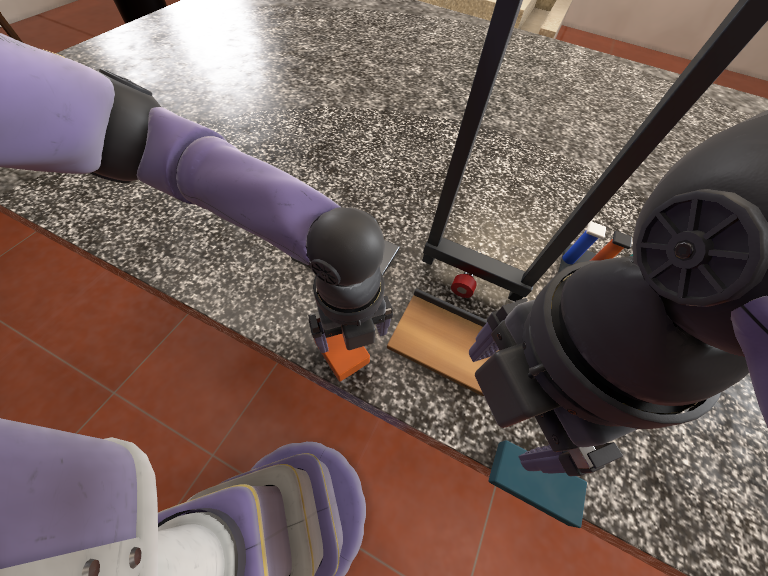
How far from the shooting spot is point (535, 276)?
0.454 meters

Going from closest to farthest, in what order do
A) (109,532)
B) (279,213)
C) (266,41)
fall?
(109,532)
(279,213)
(266,41)

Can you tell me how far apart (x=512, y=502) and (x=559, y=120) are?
4.204 ft

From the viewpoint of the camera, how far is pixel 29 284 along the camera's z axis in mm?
1528

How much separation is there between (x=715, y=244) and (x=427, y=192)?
1.991ft

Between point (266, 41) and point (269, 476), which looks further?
point (266, 41)

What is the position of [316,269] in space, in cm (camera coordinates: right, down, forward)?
(-5.3, -1.5, 25.5)

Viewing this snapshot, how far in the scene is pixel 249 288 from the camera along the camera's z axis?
51.1 cm

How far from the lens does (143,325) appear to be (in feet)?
4.800

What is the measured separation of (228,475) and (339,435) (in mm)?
418

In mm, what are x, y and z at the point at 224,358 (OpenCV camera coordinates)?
(-693, 306, 1411)

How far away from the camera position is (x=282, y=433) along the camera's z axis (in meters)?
1.275

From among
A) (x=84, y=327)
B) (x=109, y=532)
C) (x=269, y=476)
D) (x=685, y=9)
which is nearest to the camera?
(x=109, y=532)

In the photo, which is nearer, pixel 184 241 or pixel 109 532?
pixel 109 532

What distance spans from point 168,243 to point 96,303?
1370 millimetres

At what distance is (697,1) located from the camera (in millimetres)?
2998

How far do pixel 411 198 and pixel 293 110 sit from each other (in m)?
0.380

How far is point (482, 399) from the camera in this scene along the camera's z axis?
44.6 cm

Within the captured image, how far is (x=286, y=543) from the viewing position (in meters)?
0.529

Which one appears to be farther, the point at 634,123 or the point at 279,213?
the point at 634,123

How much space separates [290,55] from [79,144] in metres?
0.878

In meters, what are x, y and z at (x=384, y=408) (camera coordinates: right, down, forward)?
(0.001, 0.160, 0.431)

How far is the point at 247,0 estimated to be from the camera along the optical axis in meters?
1.058
